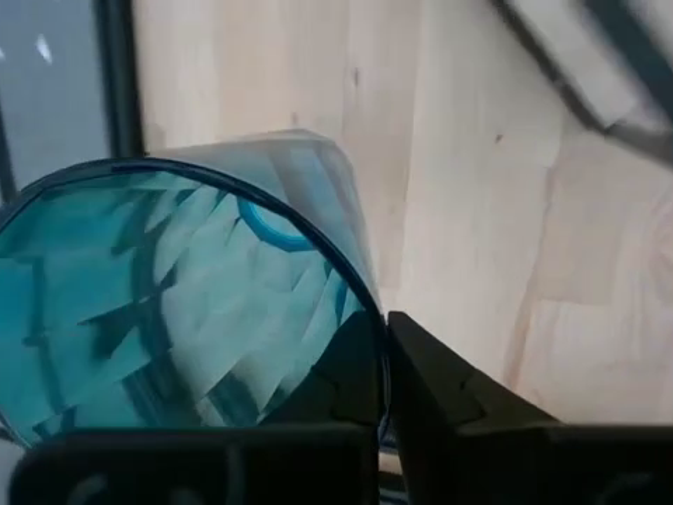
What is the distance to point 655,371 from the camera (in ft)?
0.987

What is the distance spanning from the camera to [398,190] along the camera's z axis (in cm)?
31.4

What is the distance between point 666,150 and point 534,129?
0.076 meters

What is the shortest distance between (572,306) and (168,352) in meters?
0.263

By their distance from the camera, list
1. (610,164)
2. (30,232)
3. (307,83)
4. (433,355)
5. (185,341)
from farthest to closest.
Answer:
1. (307,83)
2. (610,164)
3. (185,341)
4. (30,232)
5. (433,355)

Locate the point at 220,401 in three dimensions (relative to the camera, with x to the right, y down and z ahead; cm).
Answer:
(-3.9, 5.0, 15.1)

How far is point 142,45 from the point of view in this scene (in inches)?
13.10

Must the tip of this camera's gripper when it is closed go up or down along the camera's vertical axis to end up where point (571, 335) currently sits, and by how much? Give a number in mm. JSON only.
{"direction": "down", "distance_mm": 37}

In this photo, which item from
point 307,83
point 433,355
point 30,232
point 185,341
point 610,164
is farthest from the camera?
point 307,83

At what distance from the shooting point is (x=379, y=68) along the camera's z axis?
0.296 metres

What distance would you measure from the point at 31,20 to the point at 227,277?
13.06 inches

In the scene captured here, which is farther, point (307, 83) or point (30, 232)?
point (307, 83)

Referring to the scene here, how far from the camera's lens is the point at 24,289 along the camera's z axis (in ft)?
0.382

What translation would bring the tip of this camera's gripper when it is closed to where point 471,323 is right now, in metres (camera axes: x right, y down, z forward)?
(0.086, 0.031, 0.216)

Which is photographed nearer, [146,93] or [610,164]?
[610,164]

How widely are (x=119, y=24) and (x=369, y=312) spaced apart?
32.1 centimetres

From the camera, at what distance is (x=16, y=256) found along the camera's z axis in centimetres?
11.2

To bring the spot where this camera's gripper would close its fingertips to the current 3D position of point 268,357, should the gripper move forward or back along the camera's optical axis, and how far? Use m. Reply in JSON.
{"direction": "forward", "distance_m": 0.052}

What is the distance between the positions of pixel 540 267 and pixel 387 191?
115 mm

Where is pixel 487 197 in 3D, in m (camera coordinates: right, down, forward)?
(0.100, -0.037, 0.300)

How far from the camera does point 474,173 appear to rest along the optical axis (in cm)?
29.8

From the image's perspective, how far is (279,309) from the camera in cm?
17.2

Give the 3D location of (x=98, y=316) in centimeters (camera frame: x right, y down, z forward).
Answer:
(-7.3, 2.0, 13.9)

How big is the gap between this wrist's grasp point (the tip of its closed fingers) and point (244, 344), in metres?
0.072

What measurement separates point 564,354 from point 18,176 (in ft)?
1.548

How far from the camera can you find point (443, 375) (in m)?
0.072

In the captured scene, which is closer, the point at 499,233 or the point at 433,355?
the point at 433,355
